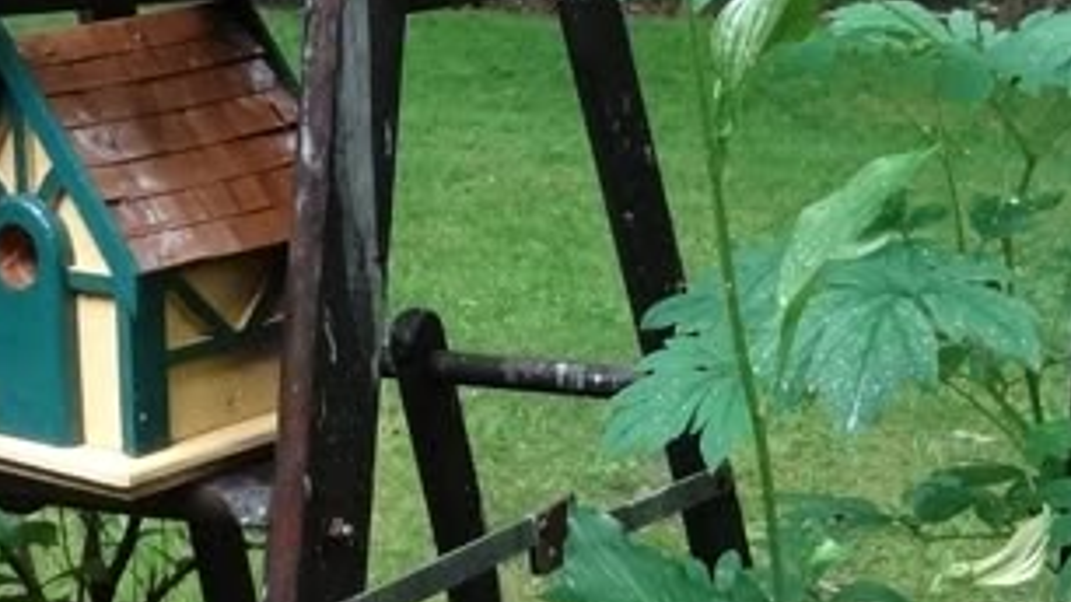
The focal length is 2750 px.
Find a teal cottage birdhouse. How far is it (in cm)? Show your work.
Pixel: (113, 246)
Edge pixels: (75, 477), (148, 15)
Size in pixels = √((148 − 75)² + (477 − 15)²) = 468 px
Physical size ≈ 28.0 cm
Distance = focal length × physical size / size in pixels = 2750 × 28.0 / 468 = 164.5 cm
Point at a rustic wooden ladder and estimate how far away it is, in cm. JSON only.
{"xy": [299, 502], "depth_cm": 146.3}
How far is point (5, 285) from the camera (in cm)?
166.8
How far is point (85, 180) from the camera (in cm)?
159.8
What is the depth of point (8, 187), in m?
1.666
